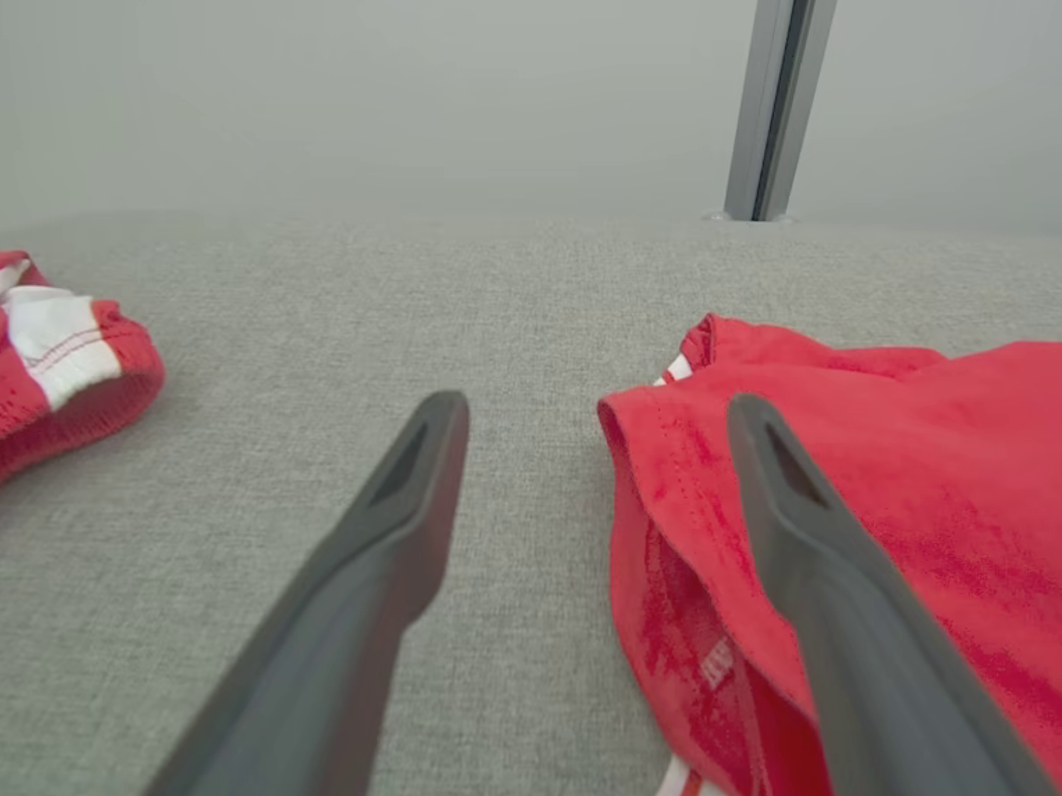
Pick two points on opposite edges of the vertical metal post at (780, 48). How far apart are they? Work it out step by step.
Physical span ≈ 6.7 cm
Edges: (750, 42), (823, 57)
Apparent span = √((823 - 750)² + (57 - 42)²) = 75 px
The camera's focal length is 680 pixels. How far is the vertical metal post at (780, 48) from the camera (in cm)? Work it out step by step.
Depth = focal length × physical span / apparent span = 680 × 6.7 / 75 = 60.7 cm
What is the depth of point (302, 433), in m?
0.225
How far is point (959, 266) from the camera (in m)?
0.339
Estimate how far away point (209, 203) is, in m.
0.671
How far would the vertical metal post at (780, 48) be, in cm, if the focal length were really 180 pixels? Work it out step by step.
Depth = focal length × physical span / apparent span = 180 × 6.7 / 75 = 16.1 cm
